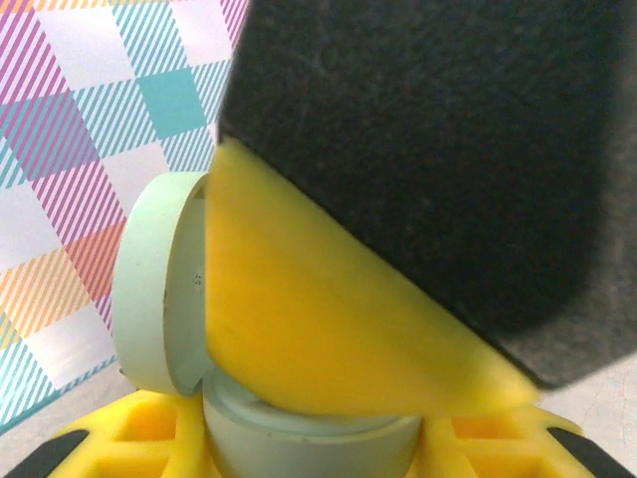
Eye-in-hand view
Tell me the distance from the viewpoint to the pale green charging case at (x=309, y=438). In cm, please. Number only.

5.2

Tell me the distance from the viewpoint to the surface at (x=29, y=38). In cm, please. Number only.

45.2

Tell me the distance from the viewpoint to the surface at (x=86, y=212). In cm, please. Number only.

51.9

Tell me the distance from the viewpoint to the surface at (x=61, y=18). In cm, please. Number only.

47.1

